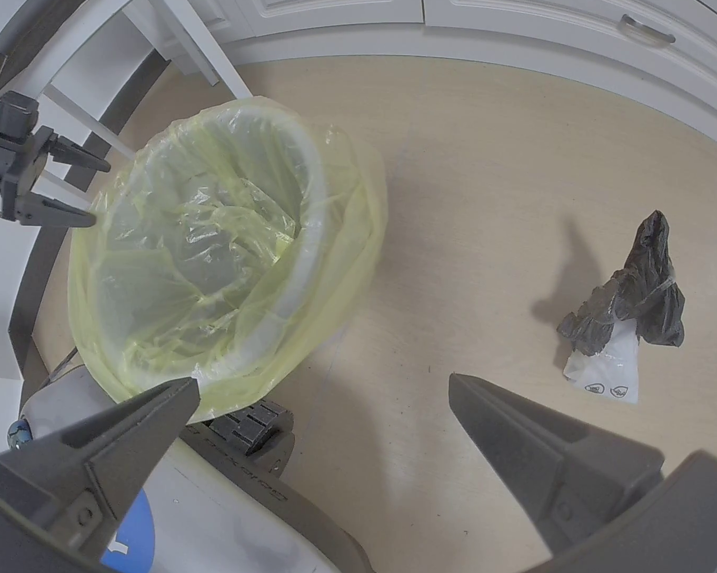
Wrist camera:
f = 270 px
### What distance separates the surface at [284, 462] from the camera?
approx. 12.4 inches

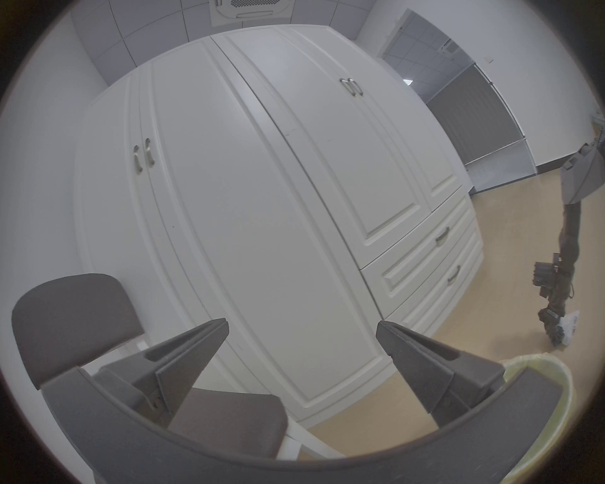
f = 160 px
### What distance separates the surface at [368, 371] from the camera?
approx. 16.6 inches

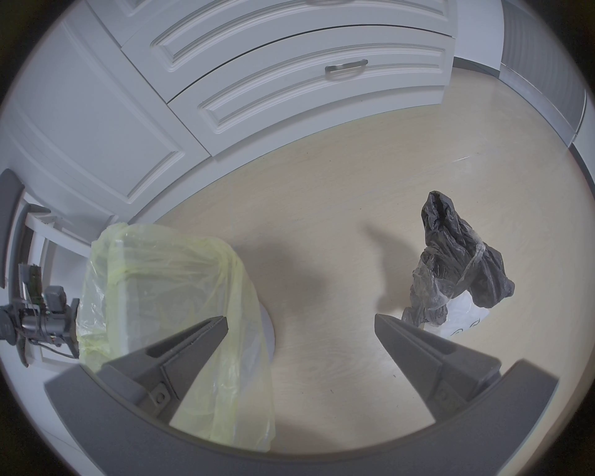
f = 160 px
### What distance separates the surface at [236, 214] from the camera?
approx. 15.1 inches

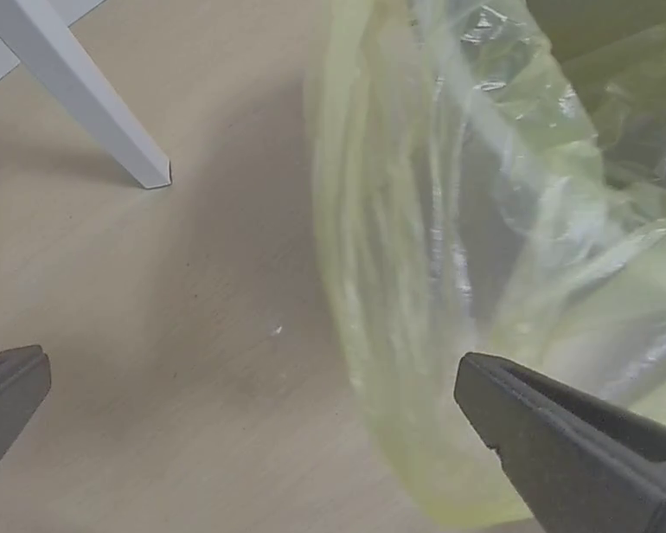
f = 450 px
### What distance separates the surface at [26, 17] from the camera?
approx. 6.3 inches

